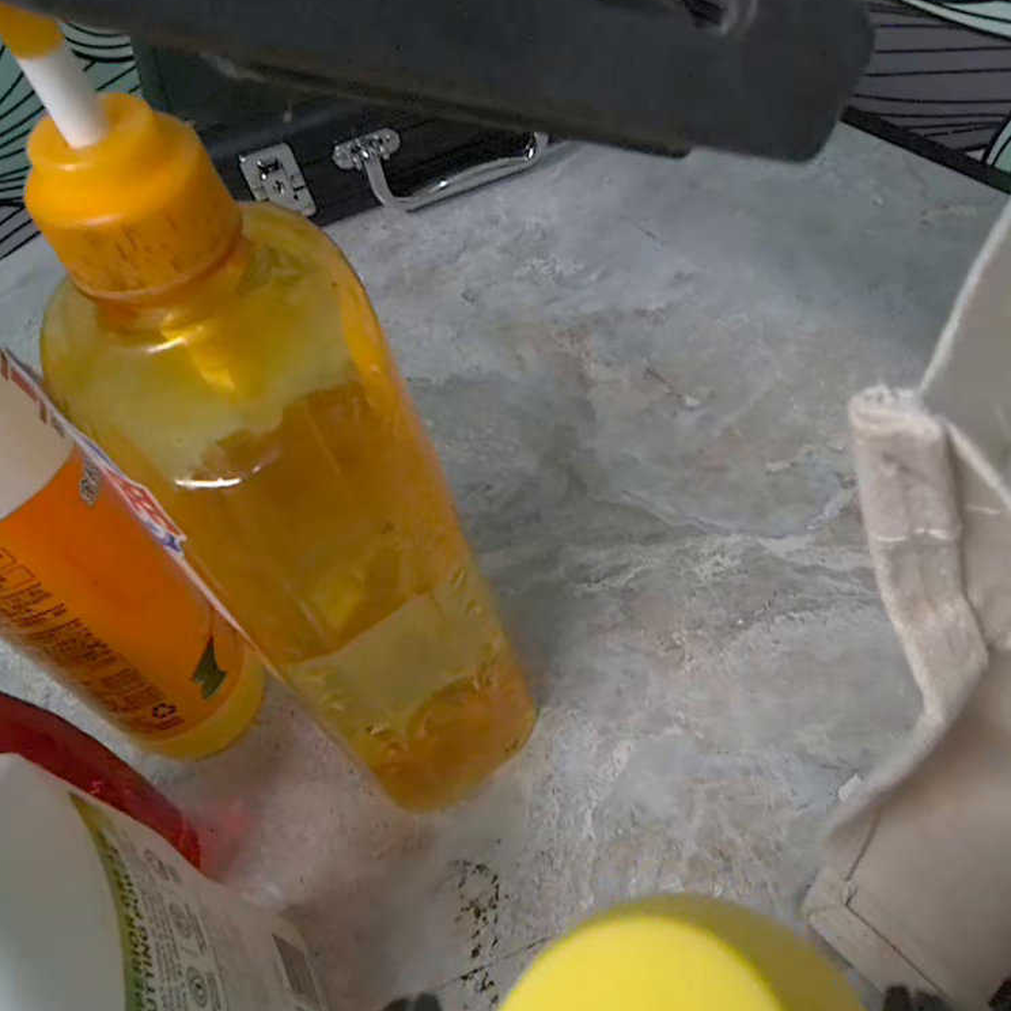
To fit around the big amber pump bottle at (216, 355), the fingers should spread 5.8 cm.
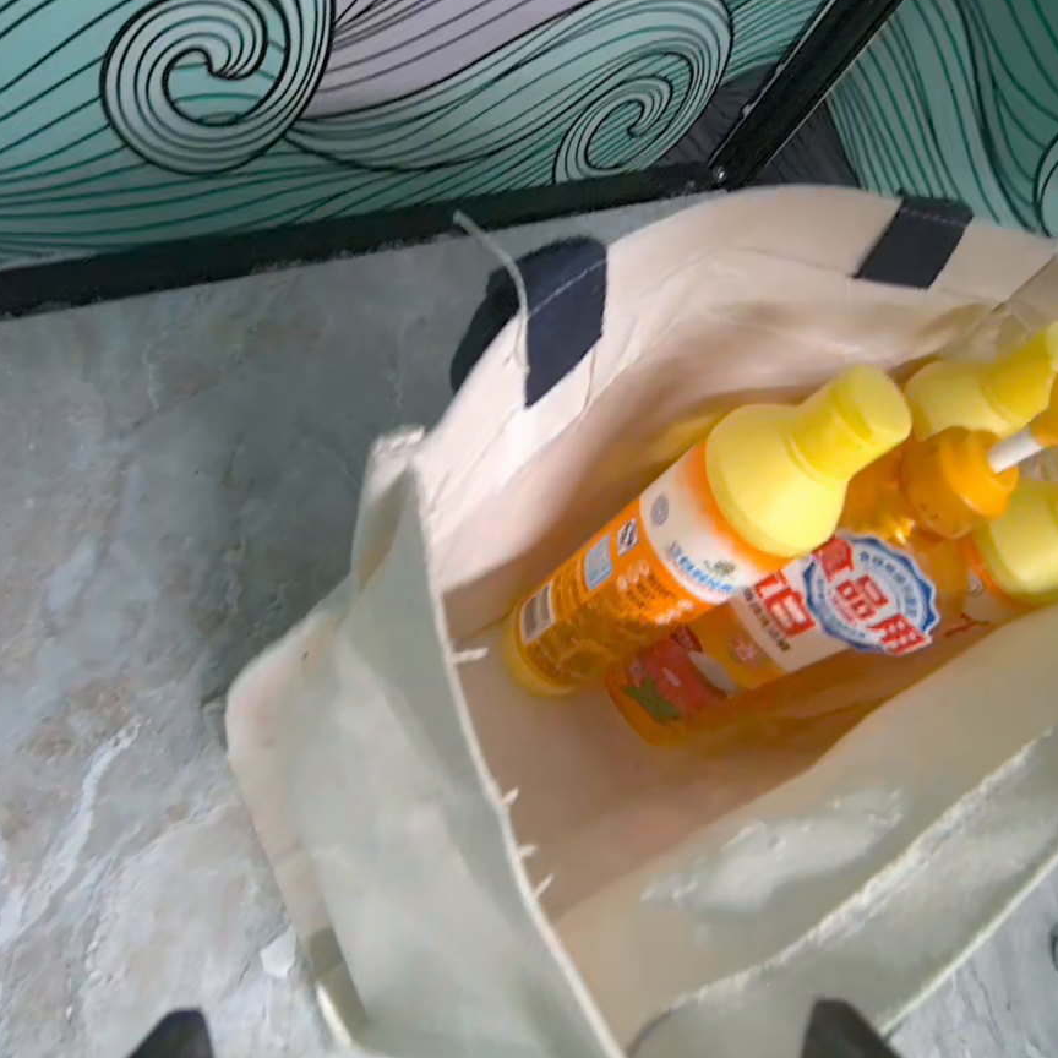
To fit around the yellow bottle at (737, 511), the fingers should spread 5.1 cm.
